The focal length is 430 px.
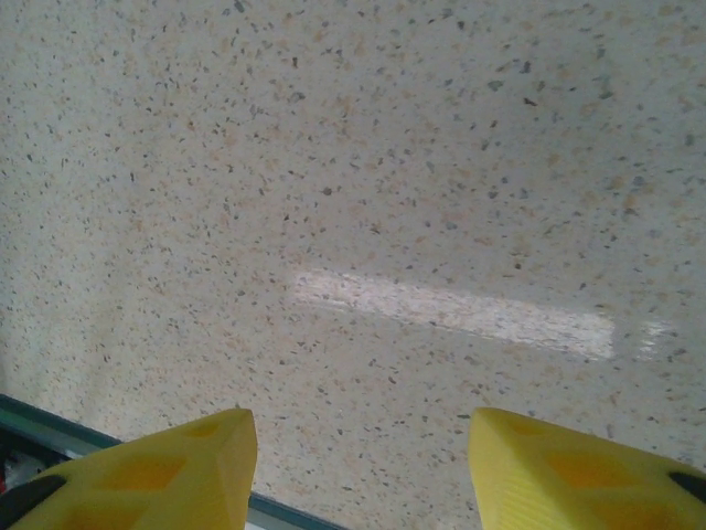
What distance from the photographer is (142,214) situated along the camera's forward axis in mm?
214

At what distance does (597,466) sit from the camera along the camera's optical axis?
6.9 cm

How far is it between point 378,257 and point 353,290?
0.020m

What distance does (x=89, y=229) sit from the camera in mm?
233

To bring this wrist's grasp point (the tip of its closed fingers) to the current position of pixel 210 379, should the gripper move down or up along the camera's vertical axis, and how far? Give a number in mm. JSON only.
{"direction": "down", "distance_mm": 26}

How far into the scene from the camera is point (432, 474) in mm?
202

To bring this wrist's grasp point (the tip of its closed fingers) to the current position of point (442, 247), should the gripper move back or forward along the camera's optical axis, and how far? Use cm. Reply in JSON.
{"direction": "forward", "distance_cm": 6.8}

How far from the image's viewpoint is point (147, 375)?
261 mm

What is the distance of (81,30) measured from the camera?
18.8 cm

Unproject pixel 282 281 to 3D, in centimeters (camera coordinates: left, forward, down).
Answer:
(3.2, 19.5, 0.5)

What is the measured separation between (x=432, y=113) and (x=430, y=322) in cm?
8.0

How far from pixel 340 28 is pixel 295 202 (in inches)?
2.61

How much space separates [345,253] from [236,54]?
3.45 inches

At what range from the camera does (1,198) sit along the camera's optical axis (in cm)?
25.3

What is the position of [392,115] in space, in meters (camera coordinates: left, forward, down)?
(-0.013, 0.151, -0.054)

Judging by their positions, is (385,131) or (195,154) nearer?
(385,131)

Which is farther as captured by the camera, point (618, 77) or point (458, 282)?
point (458, 282)

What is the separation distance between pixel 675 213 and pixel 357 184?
0.340ft

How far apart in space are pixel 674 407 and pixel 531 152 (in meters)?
0.103

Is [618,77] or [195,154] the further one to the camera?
[195,154]

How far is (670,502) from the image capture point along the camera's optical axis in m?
0.056

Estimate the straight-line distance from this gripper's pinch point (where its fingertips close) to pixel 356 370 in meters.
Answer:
0.105

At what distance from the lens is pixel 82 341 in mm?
274

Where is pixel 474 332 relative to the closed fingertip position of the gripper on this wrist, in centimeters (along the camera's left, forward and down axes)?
(-4.6, 7.6, -1.0)

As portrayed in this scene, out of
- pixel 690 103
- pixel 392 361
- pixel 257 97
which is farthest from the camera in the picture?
pixel 392 361

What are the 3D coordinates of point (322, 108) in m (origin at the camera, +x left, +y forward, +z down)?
(0.012, 0.160, -0.060)

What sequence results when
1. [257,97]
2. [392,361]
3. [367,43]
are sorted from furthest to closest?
[392,361] > [257,97] > [367,43]
